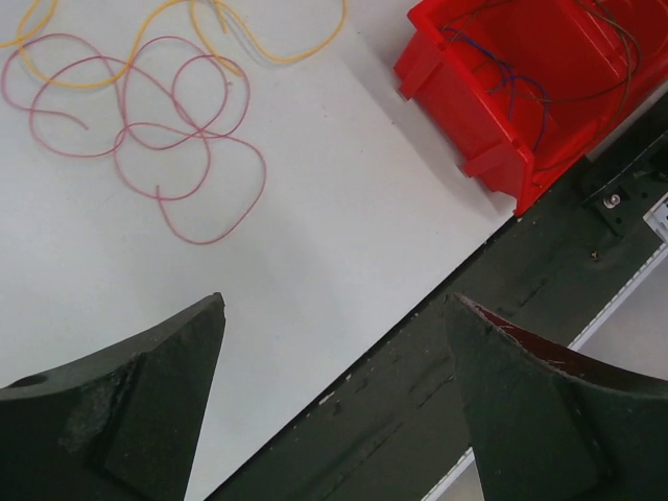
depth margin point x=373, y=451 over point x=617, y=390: 27.6 cm
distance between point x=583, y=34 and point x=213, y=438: 43.6 cm
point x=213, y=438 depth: 31.8 cm
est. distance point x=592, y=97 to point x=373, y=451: 35.3 cm
